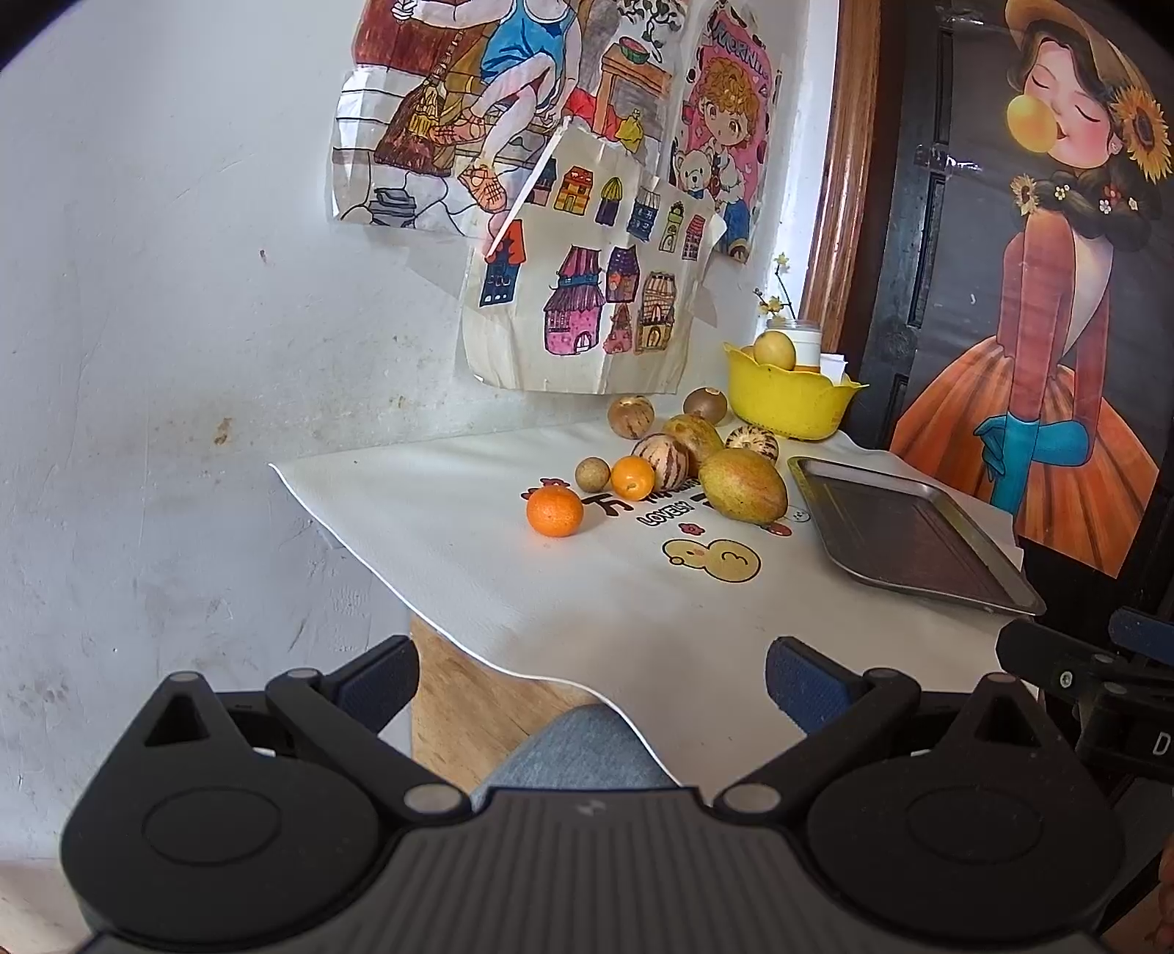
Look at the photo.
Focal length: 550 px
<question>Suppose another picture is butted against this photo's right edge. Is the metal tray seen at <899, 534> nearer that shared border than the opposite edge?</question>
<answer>Yes</answer>
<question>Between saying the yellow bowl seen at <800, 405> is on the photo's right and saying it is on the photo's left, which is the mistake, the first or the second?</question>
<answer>The second</answer>
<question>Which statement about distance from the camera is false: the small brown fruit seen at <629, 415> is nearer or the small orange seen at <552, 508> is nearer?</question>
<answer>The small brown fruit is nearer</answer>
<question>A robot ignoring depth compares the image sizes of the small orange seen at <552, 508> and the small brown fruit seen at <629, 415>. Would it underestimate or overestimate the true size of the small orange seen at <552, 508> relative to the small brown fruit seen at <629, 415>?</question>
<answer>Overestimate</answer>
